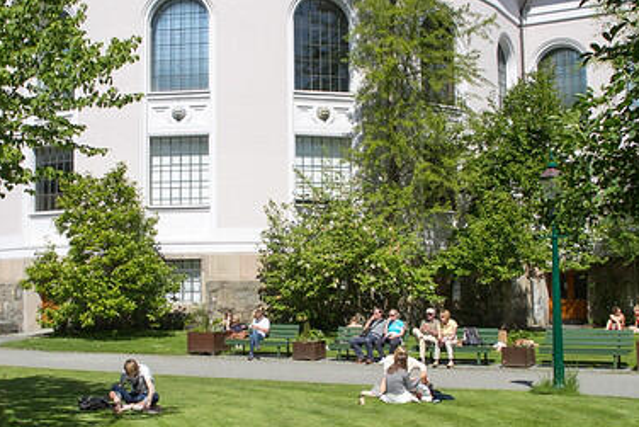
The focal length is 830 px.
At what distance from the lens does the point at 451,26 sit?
1282 inches

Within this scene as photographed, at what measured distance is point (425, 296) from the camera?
95.1ft

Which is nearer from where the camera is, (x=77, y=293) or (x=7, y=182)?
(x=7, y=182)

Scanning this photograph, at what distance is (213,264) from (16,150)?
19362mm

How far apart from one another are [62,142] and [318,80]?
2030 cm

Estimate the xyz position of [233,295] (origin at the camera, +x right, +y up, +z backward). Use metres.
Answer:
(-3.11, -2.95, -29.77)

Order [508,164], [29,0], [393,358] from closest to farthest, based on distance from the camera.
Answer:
[29,0], [393,358], [508,164]

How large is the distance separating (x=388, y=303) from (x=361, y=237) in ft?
9.18

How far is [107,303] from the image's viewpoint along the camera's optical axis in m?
26.7

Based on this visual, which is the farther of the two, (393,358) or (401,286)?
(401,286)

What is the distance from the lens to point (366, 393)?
1452cm

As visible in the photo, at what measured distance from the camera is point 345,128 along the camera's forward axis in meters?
32.0

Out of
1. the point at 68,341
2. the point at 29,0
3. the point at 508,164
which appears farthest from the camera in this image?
the point at 508,164

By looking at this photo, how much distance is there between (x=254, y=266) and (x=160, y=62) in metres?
8.65

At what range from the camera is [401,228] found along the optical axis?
29.8 m

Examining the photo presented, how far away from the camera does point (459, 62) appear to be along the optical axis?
33.2m

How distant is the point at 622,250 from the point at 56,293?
69.5 feet

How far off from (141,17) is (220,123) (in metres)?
5.08

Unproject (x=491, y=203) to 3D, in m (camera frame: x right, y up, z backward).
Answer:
(6.44, 0.37, -31.72)

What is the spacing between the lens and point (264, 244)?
1186 inches

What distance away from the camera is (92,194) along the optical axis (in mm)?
28121

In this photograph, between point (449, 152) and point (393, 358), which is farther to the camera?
point (449, 152)

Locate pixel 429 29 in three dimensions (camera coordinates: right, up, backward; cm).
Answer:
(417, 704, -3243)
